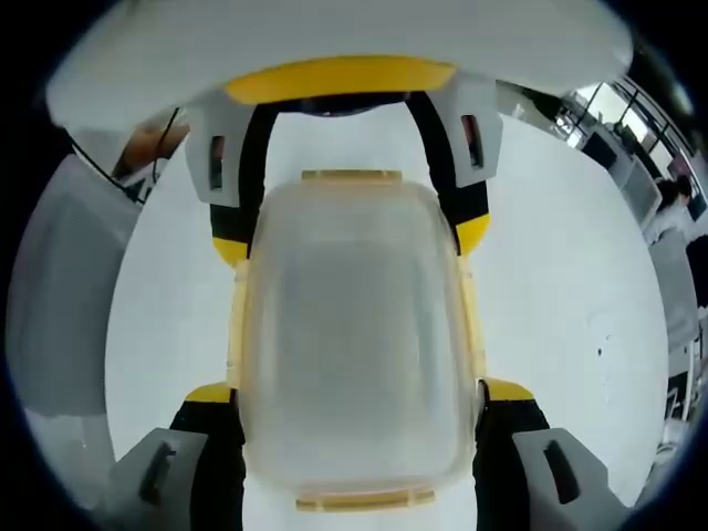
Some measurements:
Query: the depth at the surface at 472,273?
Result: Approximately 19 centimetres.
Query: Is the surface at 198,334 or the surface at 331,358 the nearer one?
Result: That would be the surface at 331,358.
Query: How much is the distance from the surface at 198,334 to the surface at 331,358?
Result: It's about 12 centimetres.
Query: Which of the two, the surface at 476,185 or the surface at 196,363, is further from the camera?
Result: The surface at 196,363 is deeper.
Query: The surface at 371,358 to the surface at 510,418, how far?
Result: That's roughly 9 centimetres.
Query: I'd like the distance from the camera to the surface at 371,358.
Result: 14 centimetres, roughly.
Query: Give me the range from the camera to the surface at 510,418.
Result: Depth: 6 centimetres.
